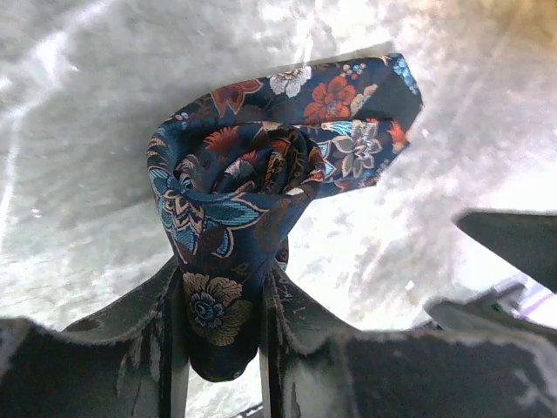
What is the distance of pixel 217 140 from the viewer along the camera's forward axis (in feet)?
0.47

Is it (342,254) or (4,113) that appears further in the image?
(342,254)

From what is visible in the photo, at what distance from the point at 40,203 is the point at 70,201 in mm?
11

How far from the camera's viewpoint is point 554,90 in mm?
356

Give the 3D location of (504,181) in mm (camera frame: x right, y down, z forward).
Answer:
(218, -27, 385)

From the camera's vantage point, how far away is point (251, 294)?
11.2 centimetres

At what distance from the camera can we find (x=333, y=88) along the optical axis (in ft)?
0.65

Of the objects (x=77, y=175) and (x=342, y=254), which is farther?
(x=342, y=254)

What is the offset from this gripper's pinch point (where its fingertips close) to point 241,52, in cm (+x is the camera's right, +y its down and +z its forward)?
(0.4, -8.6, 1.5)

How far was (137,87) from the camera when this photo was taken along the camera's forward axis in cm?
14.3

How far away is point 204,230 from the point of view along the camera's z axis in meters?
0.10

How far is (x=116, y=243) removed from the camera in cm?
16.8

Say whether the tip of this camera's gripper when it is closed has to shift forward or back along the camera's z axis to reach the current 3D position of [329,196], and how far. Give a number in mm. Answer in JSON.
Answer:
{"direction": "forward", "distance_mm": 75}

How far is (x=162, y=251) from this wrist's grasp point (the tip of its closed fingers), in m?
0.05

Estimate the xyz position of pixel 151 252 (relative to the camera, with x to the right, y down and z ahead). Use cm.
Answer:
(-6.3, 2.2, 18.2)

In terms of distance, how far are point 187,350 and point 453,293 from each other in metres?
0.41

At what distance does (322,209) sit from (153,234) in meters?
0.11

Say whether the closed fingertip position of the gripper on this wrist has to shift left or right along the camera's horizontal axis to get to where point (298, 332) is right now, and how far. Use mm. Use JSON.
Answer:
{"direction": "right", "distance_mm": 24}

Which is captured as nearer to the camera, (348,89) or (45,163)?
(45,163)

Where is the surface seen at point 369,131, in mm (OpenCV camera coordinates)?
(51, -43, 218)

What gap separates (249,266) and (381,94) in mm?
154

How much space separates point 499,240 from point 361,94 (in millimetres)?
117

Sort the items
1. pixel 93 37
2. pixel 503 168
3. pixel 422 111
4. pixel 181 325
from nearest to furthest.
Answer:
1. pixel 181 325
2. pixel 93 37
3. pixel 422 111
4. pixel 503 168

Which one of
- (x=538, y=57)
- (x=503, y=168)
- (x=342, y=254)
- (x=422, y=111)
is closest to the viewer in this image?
(x=422, y=111)

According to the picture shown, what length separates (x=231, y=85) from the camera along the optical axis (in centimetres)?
16.3

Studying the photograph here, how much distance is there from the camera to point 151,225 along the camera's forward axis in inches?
6.88

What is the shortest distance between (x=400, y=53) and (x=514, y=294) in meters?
0.48
